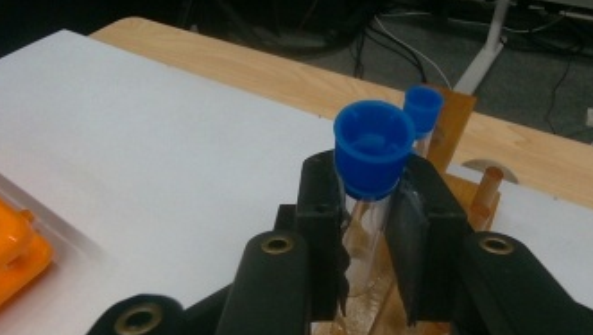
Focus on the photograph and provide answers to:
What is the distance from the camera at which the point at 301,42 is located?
5.367 feet

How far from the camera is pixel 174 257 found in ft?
0.88

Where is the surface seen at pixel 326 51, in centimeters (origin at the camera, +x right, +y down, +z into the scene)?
(13.4, -50.4, 167.4)

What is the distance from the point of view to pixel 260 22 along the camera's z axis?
1.53 metres

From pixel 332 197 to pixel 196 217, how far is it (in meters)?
0.23

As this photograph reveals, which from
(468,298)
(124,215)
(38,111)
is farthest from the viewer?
(38,111)

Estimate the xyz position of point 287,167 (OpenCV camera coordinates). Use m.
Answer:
(-0.007, 0.000, 0.317)

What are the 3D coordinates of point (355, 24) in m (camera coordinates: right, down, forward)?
(0.257, -0.618, 1.656)

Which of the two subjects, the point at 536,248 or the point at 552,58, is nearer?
the point at 536,248

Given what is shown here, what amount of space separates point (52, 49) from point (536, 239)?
0.56m

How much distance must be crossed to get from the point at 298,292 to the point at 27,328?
259mm

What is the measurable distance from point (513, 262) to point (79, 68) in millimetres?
503

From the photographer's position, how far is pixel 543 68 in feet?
4.73

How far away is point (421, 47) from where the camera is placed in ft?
5.36

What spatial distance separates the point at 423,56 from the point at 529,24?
1.798 ft

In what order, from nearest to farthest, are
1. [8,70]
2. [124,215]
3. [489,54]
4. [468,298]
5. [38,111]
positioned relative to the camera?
[468,298] → [124,215] → [38,111] → [8,70] → [489,54]

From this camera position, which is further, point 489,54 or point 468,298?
point 489,54

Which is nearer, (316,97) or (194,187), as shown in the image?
(194,187)

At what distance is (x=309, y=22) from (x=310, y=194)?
156.4cm

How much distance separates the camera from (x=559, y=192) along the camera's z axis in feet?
0.97

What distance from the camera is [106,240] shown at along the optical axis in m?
0.28

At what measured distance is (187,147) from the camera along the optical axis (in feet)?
1.14

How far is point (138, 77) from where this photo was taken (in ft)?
1.42
